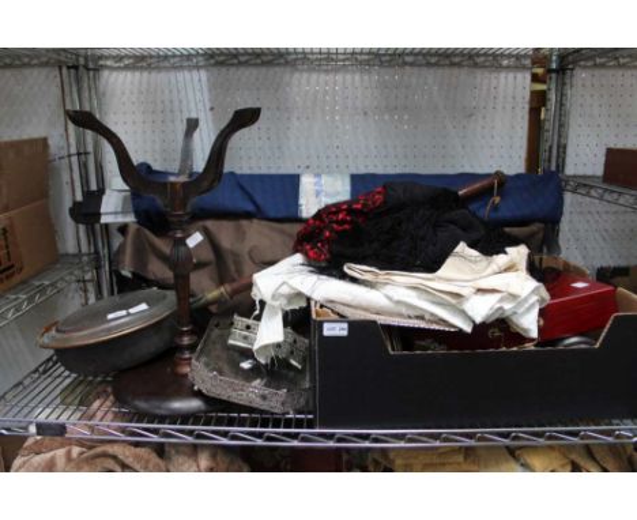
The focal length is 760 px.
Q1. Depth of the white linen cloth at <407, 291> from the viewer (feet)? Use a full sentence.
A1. Along the camera's viewing axis, the white linen cloth at <407, 291> is 4.7 ft out.

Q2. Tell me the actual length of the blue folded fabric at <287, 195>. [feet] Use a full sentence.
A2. The estimated length of the blue folded fabric at <287, 195> is 3.5 ft.

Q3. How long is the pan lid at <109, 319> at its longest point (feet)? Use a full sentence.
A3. End to end, the pan lid at <109, 319> spans about 1.0 ft.

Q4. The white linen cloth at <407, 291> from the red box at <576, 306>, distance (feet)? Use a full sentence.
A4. Measured point to point, the white linen cloth at <407, 291> and the red box at <576, 306> are 1.2 ft apart.

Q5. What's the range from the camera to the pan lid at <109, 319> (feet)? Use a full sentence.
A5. Seen from the camera, the pan lid at <109, 319> lies at a depth of 5.2 ft.

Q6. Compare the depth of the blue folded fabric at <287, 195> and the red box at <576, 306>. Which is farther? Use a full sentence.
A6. Comparing the red box at <576, 306> and the blue folded fabric at <287, 195>, the more distant object is the blue folded fabric.

